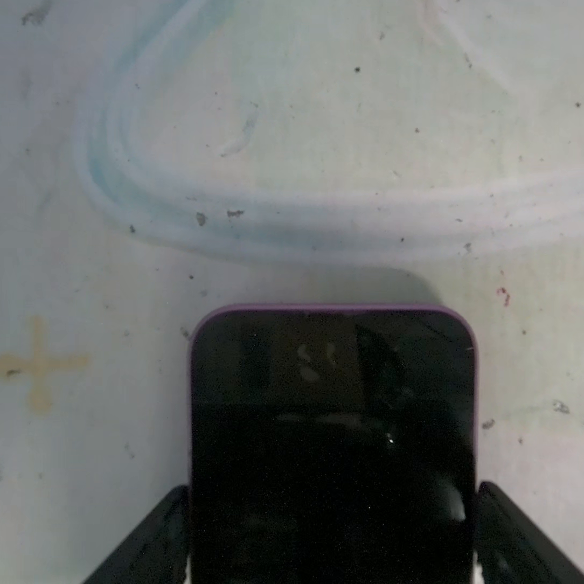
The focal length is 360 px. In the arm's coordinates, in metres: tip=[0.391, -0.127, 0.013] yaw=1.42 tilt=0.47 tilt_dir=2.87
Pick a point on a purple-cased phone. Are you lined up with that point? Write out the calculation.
Purple-cased phone: pixel (330, 385)
Going straight down, the gripper lands at: (327, 502)
Offset right in the image ≈ 0.001 m
Offset up in the image ≈ 0.029 m
Image right, in the arm's axes = (cos(yaw), sin(yaw)) = (cos(1.42), sin(1.42)) = (0.150, 0.989)
Image up, in the arm's axes = (-sin(yaw), cos(yaw)) = (-0.989, 0.150)
Move = offset right · image right + offset up · image up = 0.001 · (0.150, 0.989) + 0.029 · (-0.989, 0.150) = (-0.029, 0.005) m
Target = tip + move = (0.391, -0.127) + (-0.029, 0.005) = (0.362, -0.122) m
Distance to move = √((-0.029)² + 0.005²) = 0.029 m
Lined up (within 0.02 m)? 0.029 ≥ 0.02, so no
